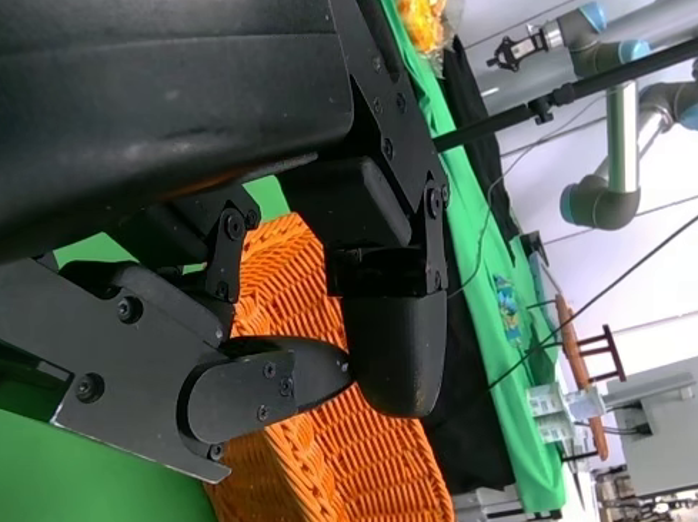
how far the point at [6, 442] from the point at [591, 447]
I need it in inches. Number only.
45.0

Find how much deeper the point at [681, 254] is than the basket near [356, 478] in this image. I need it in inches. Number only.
54.6

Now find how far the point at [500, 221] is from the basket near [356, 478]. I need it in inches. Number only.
35.7

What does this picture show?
A black robotic hand is in front of an orange wicker basket on a green surface, with another green-covered table and a robot arm in the background of a room seen sideways.

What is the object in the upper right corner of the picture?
It is a jointed robot arm with grey segments and blue joint caps.

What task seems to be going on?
Possibly reaching for or handling a basket

